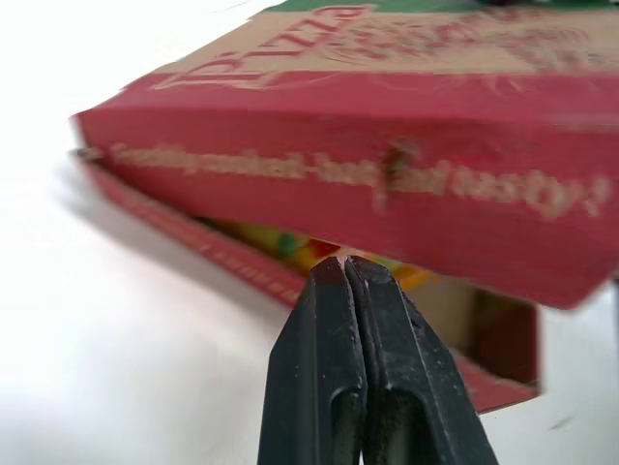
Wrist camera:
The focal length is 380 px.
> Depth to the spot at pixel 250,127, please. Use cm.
11.8 centimetres
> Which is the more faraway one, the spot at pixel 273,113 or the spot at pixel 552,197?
The spot at pixel 273,113
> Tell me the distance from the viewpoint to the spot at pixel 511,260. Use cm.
9.6 centimetres
